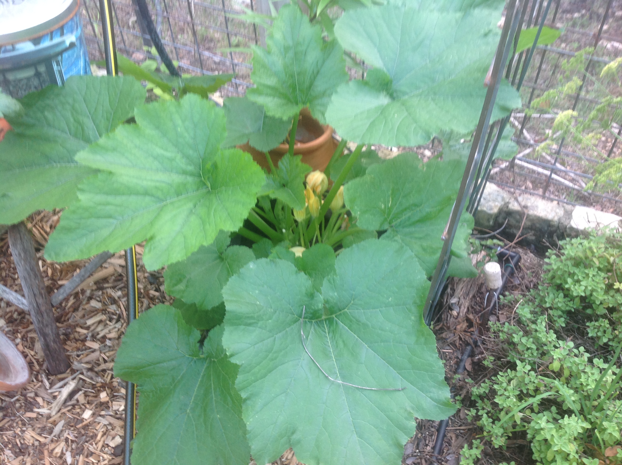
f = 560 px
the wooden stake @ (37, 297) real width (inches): 1.7
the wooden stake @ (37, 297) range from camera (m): 1.057
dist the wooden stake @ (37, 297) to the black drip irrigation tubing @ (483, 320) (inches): 36.8
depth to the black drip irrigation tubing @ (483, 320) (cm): 125.9
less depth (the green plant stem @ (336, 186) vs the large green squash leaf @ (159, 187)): large green squash leaf
